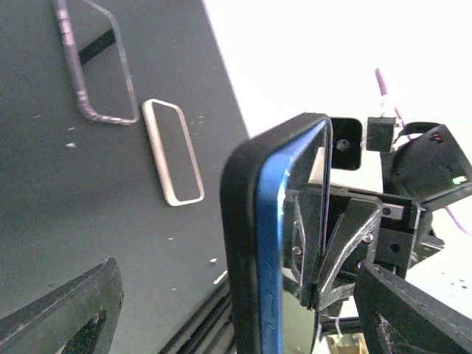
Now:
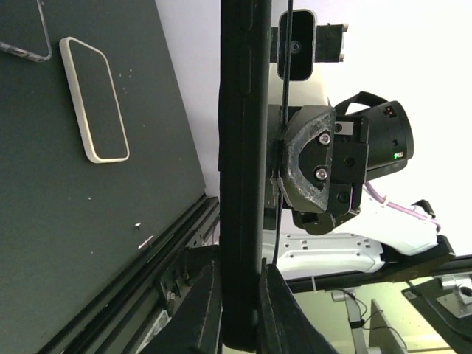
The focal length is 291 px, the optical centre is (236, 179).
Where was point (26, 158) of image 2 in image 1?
[120, 208]
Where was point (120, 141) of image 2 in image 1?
[194, 185]
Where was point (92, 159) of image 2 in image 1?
[171, 203]
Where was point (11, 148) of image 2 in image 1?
[110, 201]
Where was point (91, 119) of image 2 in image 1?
[170, 167]
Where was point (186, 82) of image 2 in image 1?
[251, 118]
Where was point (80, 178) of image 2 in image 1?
[162, 221]
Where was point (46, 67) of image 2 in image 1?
[132, 126]
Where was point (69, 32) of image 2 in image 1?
[150, 95]
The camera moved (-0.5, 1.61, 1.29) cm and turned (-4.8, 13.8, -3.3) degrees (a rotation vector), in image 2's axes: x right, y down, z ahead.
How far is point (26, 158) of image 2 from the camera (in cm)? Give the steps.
Match in image 1: (120, 208)
Lens distortion: small
With the camera's turn undone = (120, 208) rotated by (4.8, -13.8, 3.3) degrees = (28, 176)
Shift in y = 176 - 158 = 18 px
Pixels from centre = 176 - 179 = -3 px
Depth = (focal length × move down - pixels from centre × move ahead) / shift = (291 × 1.61 - (-3) × 1.29) / 18 = (468.51 - (-3.87)) / 18 = 472.38 / 18 = 26.2 cm
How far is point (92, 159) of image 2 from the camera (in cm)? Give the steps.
Match in image 1: (171, 203)
Lens distortion: small
With the camera's turn undone = (171, 203) rotated by (4.8, -13.8, 3.3) degrees = (91, 173)
Shift in y = 173 - 159 = 14 px
Pixels from centre = 173 - 179 = -6 px
Depth = (focal length × move down - pixels from centre × move ahead) / shift = (291 × 1.61 - (-6) × 1.29) / 14 = (468.51 - (-7.74)) / 14 = 476.25 / 14 = 34.0 cm
